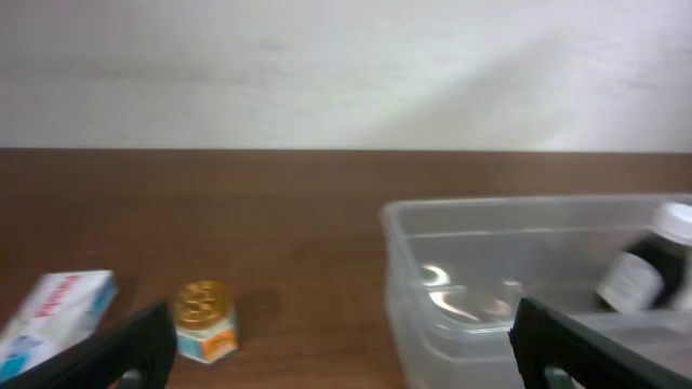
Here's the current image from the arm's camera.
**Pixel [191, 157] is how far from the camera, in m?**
~0.572 meters

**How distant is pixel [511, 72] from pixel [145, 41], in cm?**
~59.2 centimeters

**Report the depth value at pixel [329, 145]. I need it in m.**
~0.634 meters

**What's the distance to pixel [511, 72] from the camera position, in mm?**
~602 millimeters

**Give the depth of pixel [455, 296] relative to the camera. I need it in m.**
~0.338 meters

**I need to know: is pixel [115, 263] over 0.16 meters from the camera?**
yes

